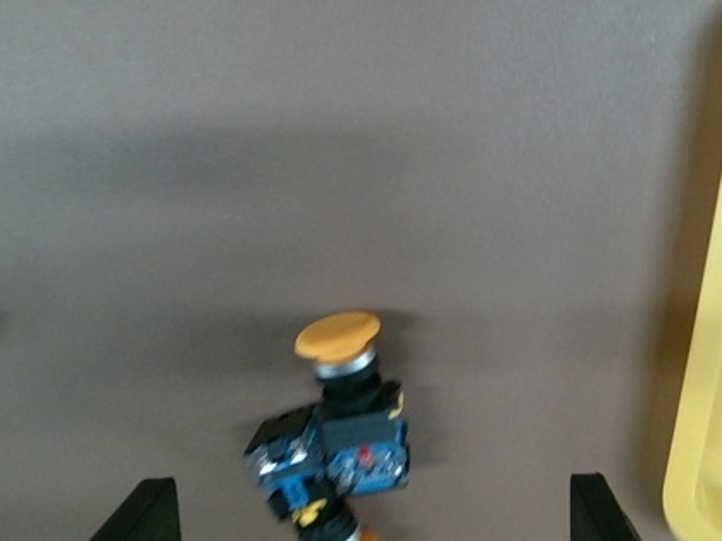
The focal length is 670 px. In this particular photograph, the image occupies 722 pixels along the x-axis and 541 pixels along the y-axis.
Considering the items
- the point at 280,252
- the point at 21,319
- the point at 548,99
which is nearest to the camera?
the point at 548,99

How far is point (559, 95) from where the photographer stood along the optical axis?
0.930ft

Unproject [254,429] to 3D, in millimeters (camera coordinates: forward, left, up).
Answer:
(345, 53, -80)

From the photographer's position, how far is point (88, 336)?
343 millimetres

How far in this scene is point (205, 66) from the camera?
302 mm

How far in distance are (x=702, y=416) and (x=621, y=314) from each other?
0.183ft

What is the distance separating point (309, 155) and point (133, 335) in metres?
0.126

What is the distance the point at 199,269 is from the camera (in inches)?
12.86

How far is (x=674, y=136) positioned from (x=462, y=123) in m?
0.094

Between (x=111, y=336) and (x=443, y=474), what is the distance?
17.9 cm

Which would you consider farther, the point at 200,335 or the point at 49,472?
the point at 49,472

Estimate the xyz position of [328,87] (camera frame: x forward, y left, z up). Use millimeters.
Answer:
(297, 14, 82)

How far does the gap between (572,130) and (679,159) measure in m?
0.049

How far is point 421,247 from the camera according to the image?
1.015 feet

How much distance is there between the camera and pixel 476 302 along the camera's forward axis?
1.025ft

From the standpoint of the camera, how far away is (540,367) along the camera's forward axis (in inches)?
12.43

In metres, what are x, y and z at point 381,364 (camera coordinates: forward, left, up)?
(0.327, -0.011, -0.045)

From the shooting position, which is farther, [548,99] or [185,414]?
[185,414]

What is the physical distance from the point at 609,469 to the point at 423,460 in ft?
0.303

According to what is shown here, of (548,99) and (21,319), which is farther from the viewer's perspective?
(21,319)

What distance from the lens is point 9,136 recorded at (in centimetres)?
32.3

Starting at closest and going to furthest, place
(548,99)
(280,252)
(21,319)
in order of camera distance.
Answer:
(548,99) → (280,252) → (21,319)

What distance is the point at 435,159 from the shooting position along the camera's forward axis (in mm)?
298
